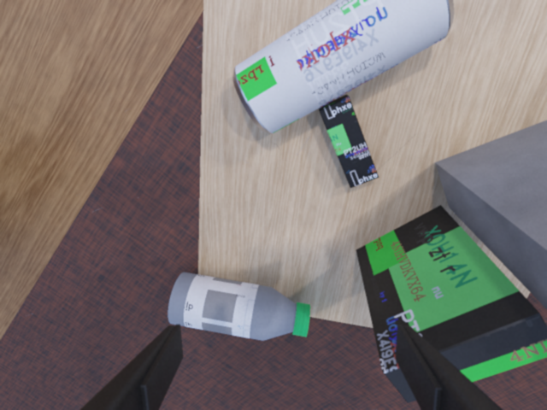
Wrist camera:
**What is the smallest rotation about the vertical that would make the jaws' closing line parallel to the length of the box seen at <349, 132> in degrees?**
Approximately 66°

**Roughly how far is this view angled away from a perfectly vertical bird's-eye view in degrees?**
Approximately 24°

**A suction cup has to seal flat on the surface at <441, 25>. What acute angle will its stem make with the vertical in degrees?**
Approximately 41°

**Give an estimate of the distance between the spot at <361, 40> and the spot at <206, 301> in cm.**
Approximately 24.0 cm

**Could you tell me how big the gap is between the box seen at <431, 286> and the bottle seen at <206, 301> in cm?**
Approximately 6.3 cm

